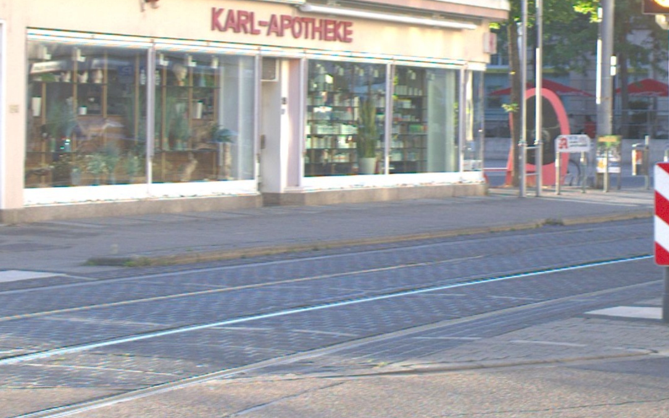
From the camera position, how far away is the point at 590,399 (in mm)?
11145

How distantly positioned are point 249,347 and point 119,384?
1.93m

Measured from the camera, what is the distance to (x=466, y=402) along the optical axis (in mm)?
10837

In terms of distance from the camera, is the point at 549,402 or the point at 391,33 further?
the point at 391,33

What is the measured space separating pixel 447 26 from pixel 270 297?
2411 cm

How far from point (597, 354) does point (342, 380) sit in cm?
225

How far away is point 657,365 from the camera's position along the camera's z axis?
1274 cm

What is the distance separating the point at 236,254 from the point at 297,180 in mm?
14217

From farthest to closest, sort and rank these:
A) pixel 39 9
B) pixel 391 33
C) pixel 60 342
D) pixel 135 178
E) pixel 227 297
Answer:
1. pixel 391 33
2. pixel 135 178
3. pixel 39 9
4. pixel 227 297
5. pixel 60 342

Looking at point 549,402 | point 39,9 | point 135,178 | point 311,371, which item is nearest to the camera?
point 549,402

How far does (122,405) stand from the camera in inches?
409

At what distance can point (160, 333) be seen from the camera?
13.9m

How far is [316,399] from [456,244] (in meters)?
14.2

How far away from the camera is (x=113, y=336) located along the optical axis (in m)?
13.9

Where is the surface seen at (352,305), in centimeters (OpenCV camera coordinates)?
(14, 73, 1617)

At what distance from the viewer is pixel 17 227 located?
2574 centimetres

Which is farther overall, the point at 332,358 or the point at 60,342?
the point at 60,342

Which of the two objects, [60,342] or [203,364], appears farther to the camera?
[60,342]

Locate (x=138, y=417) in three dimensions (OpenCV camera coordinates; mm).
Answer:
(-920, 968, 9949)

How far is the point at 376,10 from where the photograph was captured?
37831 millimetres

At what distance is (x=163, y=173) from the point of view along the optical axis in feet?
105

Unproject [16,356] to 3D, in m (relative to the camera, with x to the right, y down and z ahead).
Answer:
(-1.88, 0.87, 12.54)

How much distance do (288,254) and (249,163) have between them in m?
12.2
